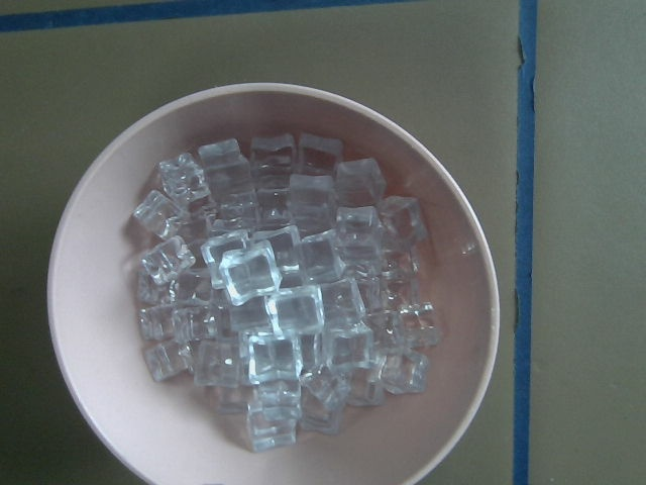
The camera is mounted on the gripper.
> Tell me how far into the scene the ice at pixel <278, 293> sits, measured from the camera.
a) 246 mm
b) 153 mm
a
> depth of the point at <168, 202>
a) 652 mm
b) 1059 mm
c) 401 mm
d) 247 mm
d
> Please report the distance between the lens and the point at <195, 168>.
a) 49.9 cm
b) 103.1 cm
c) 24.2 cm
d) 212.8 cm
c
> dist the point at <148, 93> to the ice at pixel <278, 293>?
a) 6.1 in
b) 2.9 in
a
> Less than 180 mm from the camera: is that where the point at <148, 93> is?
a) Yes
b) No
b
